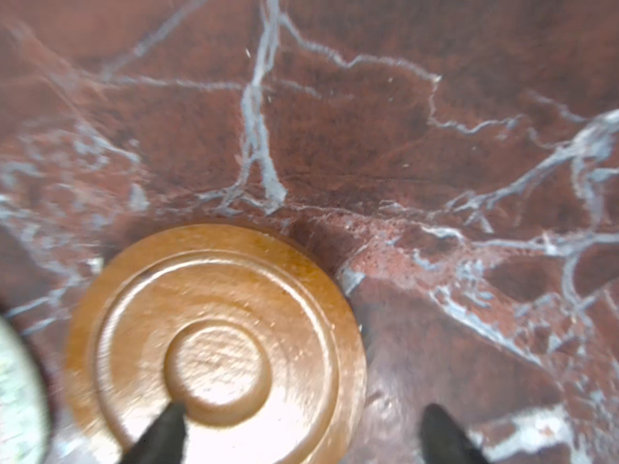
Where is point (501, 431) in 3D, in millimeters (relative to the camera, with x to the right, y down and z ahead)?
(79, 77, 155)

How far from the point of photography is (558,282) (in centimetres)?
14.3

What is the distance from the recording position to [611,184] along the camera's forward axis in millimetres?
136

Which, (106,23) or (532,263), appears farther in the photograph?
(532,263)

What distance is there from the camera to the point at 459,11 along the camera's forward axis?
0.121 metres

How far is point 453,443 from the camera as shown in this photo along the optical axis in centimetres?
7.9

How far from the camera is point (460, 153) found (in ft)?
0.430

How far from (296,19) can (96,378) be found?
0.461 feet

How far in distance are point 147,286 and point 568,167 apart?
0.157 metres

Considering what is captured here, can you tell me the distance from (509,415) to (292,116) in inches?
5.62

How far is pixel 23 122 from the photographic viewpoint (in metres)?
0.122

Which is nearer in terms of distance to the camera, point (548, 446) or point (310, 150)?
point (310, 150)

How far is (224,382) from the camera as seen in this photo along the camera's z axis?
0.137 metres

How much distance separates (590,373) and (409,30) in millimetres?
145

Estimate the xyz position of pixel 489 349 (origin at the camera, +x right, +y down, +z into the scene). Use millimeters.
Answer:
(71, 43, 147)

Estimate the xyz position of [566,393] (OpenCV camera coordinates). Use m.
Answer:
(0.104, 0.061, 0.153)

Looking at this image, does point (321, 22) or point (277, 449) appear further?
point (277, 449)

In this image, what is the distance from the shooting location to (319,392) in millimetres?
137

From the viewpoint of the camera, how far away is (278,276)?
126 mm

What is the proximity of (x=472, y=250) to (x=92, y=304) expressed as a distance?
0.141m
